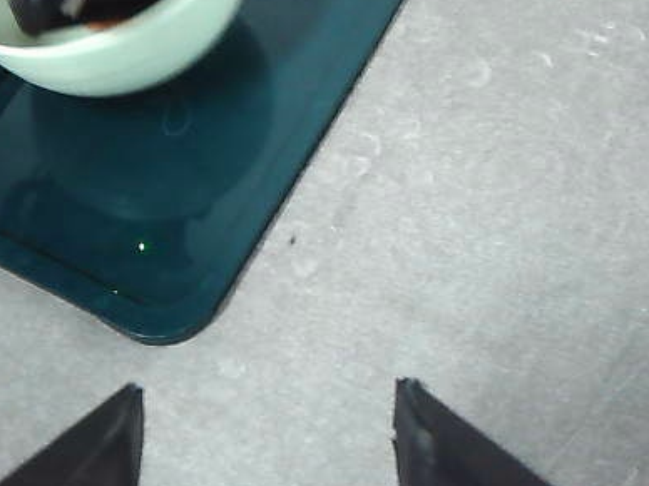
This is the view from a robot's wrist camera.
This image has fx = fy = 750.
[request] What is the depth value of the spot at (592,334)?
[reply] 11.6 inches, roughly.
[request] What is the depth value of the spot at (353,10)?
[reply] 14.2 inches, roughly.
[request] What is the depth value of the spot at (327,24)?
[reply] 14.1 inches, roughly.
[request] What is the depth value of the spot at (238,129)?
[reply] 13.2 inches, roughly.
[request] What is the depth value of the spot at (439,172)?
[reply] 12.9 inches, roughly.
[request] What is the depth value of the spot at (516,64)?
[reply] 13.8 inches, roughly.
